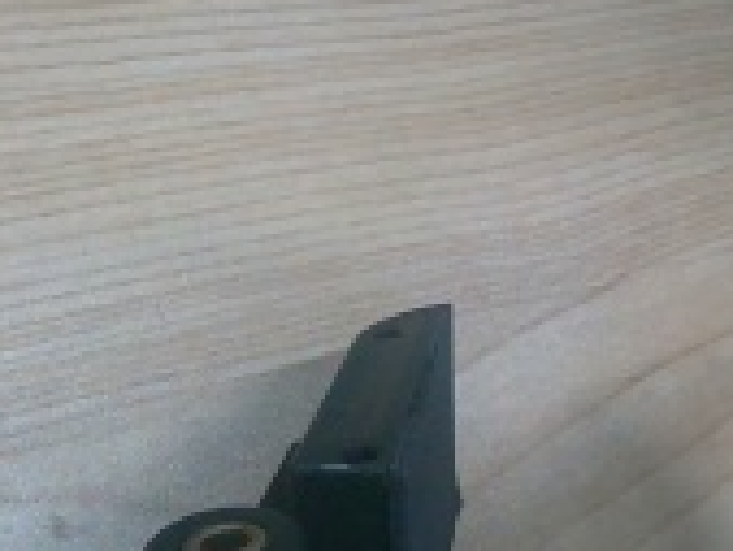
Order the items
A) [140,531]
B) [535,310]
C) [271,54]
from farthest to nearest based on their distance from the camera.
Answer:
1. [271,54]
2. [535,310]
3. [140,531]

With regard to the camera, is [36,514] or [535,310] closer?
[36,514]

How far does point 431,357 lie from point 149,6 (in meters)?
0.09

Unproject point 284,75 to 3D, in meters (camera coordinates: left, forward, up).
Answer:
(0.011, 0.147, 0.029)

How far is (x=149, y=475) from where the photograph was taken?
0.362ft

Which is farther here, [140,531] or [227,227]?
[227,227]

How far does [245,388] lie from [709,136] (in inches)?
3.44

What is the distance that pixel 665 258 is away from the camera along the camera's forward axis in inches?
5.38

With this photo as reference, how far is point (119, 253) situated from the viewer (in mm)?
126

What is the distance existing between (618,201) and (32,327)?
8.2cm

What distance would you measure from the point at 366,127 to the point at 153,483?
0.200 feet

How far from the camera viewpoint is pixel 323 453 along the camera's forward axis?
7.4cm

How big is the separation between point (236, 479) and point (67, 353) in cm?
2.5

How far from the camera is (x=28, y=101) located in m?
0.14

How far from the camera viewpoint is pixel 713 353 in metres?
0.13

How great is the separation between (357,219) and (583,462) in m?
0.05

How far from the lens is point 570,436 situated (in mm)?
118

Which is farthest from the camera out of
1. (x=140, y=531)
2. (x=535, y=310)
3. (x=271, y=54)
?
(x=271, y=54)

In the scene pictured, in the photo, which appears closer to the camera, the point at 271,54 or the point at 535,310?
the point at 535,310

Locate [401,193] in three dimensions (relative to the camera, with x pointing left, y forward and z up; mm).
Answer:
(-5, 137, 12)

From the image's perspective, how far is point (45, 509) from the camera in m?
0.11

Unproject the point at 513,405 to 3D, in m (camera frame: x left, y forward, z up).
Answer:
(-0.019, 0.120, -0.017)

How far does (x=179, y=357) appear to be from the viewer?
11.9 centimetres
